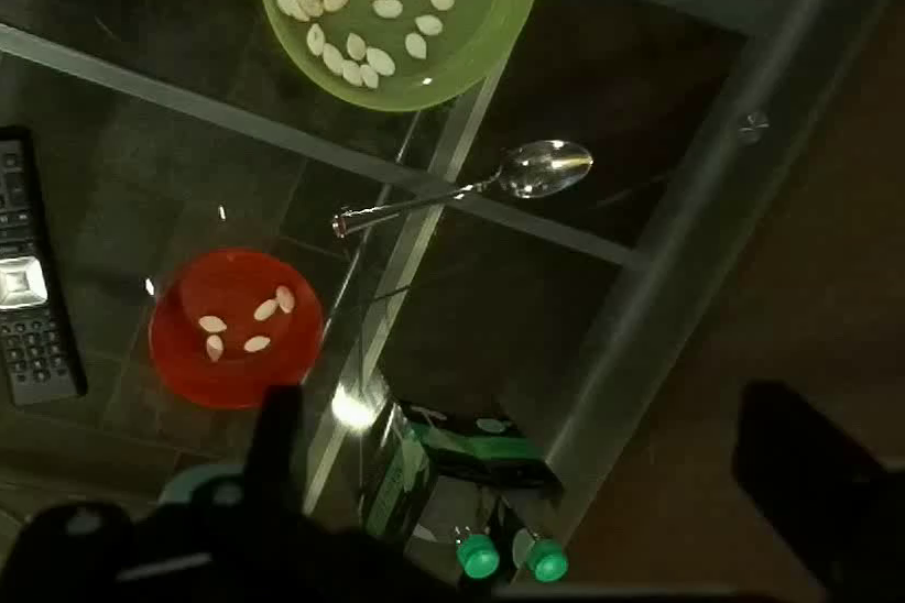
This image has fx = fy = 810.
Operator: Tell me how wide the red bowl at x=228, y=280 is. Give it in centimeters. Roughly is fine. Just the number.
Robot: 12
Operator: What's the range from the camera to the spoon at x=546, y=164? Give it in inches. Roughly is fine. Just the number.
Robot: 24
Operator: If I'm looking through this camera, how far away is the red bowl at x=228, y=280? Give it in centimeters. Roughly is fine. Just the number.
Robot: 58
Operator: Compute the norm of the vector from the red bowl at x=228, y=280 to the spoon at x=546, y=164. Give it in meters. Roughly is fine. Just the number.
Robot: 0.25
